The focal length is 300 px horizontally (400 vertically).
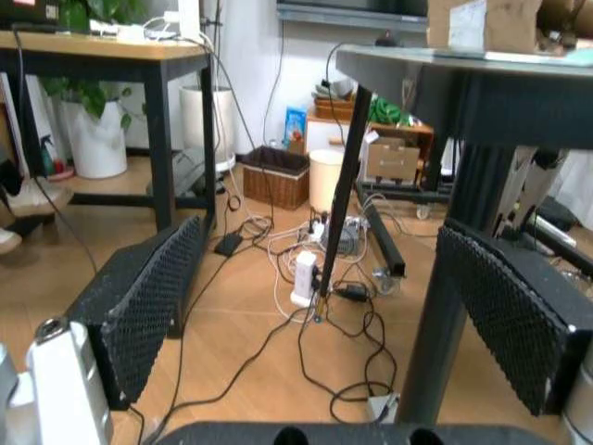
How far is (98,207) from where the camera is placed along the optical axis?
1837 mm

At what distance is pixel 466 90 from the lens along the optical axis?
8.54 inches

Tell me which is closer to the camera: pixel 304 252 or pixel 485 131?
pixel 485 131

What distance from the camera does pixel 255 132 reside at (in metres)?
2.613

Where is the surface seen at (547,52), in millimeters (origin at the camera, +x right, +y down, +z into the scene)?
(222, -114, 263)

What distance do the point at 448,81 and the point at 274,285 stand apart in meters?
1.209

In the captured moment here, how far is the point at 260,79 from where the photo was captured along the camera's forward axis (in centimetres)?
250.4

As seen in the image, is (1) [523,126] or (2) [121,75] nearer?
(1) [523,126]

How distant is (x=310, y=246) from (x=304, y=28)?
4.796 ft

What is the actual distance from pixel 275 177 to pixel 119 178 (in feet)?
3.977

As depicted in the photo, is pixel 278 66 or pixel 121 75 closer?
pixel 121 75

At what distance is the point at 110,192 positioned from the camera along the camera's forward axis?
6.745 ft

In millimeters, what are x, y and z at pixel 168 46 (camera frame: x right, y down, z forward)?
(-362, -379, 844)

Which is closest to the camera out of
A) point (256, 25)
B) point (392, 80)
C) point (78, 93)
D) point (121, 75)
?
point (392, 80)

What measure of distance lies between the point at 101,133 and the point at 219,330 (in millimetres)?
1649

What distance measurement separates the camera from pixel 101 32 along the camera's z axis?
1.091 metres

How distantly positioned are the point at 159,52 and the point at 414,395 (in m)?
0.834

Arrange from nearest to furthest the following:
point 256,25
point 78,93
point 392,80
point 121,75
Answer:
point 392,80, point 121,75, point 78,93, point 256,25

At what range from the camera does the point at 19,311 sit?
1140mm

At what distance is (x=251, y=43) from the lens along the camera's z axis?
242.6cm

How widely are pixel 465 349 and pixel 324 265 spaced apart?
0.608 meters

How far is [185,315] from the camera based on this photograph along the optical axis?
1.177 metres

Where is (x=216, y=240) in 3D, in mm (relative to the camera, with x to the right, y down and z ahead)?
(-432, 64, 1631)
